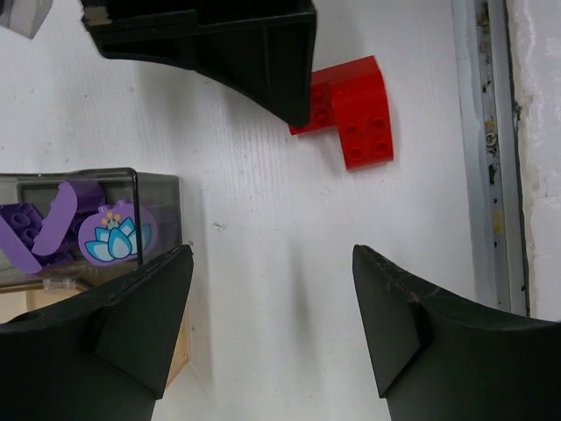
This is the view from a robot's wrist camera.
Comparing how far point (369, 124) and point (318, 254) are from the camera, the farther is point (318, 254).
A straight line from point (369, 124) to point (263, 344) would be 181 mm long.
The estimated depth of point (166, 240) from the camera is 249 mm.
